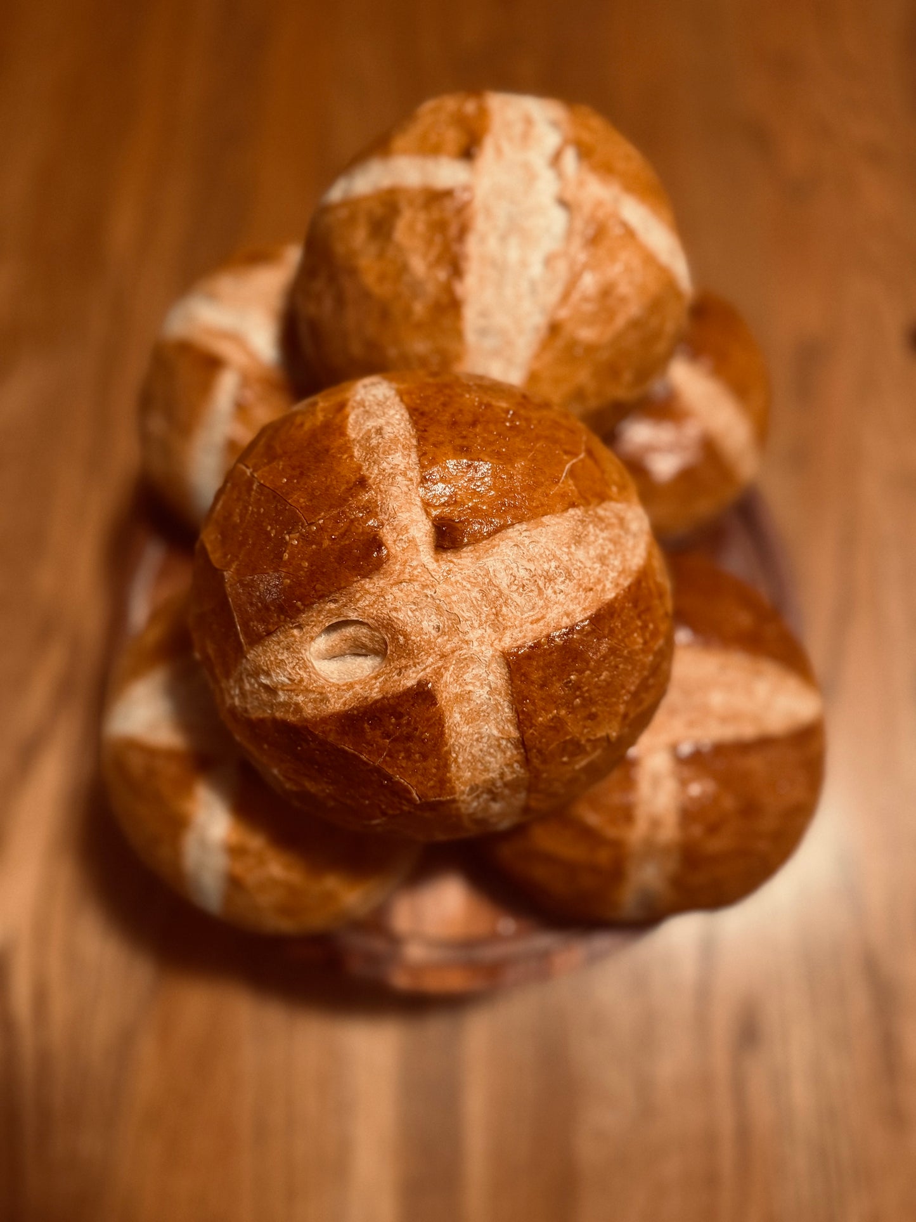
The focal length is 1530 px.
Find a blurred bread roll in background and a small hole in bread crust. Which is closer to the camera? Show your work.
Blurred bread roll in background: at (495, 254), depth ≈ 36.5 cm
Small hole in bread crust: at (348, 650), depth ≈ 33.2 cm
Comparison: 33.2 < 36.5
Closer to the camera: small hole in bread crust
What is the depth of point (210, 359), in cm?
43.2
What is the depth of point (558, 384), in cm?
37.3
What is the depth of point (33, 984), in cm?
49.9
